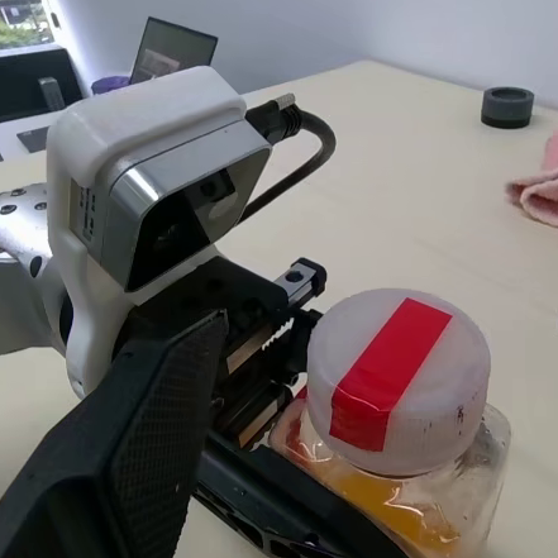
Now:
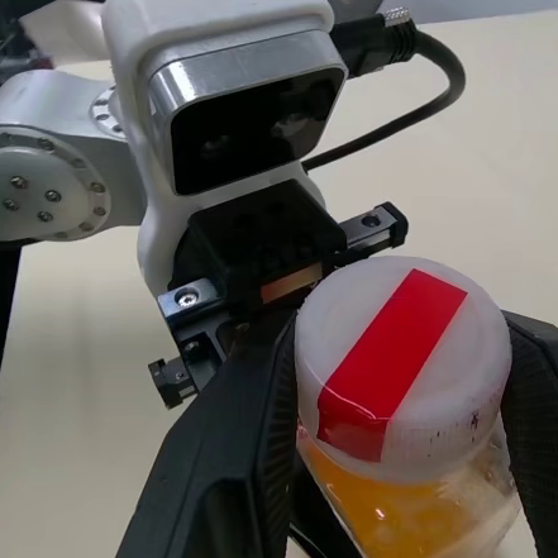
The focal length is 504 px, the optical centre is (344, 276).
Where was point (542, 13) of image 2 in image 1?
[352, 65]
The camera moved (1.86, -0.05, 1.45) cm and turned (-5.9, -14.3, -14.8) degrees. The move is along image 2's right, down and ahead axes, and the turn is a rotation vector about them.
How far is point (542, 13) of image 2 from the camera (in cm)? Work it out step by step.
Match in image 1: (352, 65)
Lens distortion: small
With the camera's turn undone = (352, 65) rotated by (5.9, 14.3, 14.8) degrees = (551, 16)
Parallax in x = 551 - 542 = 9 px, too small to triangulate
Depth ≈ 76.8 cm
